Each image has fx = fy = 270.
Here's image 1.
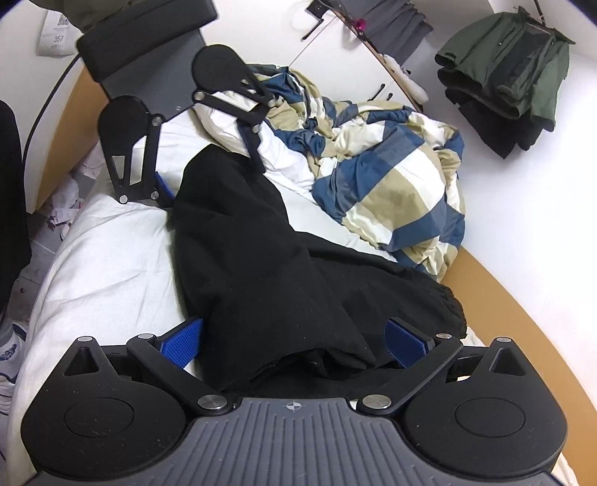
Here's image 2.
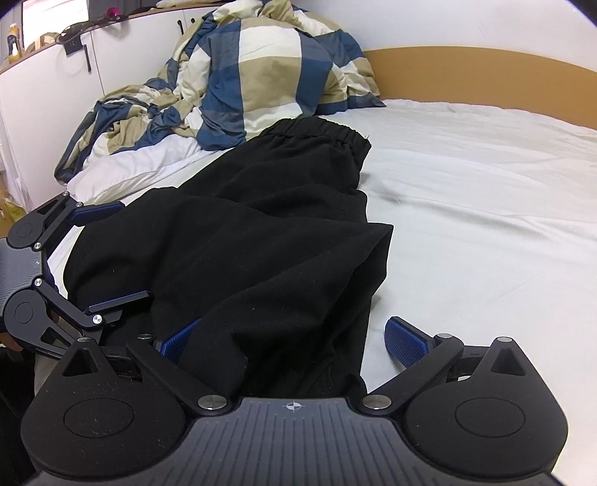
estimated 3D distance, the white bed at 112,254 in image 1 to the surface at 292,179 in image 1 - 25.4 inches
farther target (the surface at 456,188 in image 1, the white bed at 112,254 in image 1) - The surface at 456,188 in image 1
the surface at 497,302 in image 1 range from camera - 35.8 inches
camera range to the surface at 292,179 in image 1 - 29.8 inches
